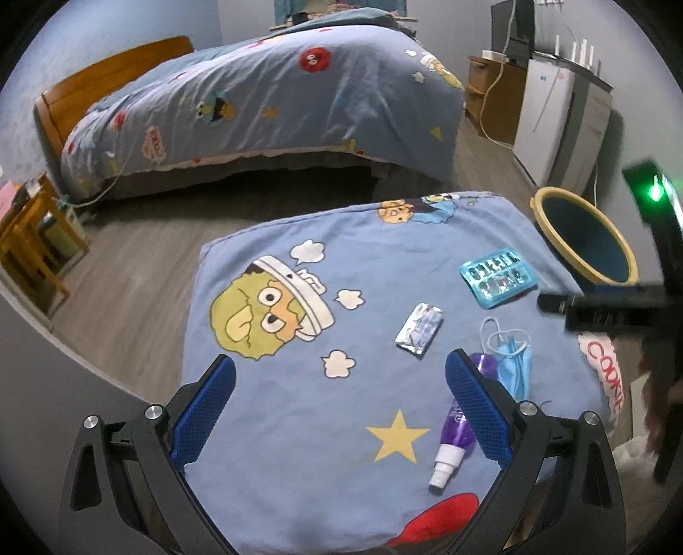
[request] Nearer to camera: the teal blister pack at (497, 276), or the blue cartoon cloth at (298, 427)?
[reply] The blue cartoon cloth.
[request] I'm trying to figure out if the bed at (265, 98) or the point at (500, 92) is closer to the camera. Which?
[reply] The bed at (265, 98).
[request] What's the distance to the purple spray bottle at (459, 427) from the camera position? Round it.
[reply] 17 cm.
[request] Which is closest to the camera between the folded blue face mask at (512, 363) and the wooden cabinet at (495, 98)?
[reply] The folded blue face mask.
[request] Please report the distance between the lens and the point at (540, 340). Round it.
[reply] 23 cm.
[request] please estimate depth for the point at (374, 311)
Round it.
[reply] 28 cm.
